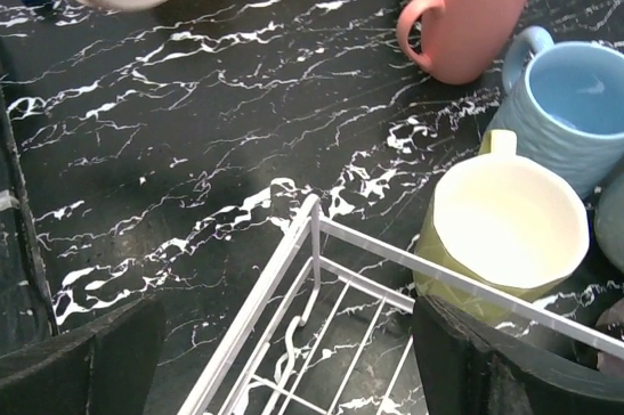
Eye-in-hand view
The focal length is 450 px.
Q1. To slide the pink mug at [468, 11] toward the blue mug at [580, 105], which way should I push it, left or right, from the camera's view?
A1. right

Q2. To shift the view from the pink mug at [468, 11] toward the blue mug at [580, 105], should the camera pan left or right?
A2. right

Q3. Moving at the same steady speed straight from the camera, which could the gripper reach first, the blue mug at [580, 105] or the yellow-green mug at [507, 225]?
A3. the yellow-green mug

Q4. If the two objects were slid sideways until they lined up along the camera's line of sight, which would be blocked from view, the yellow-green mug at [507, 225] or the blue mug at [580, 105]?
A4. the blue mug

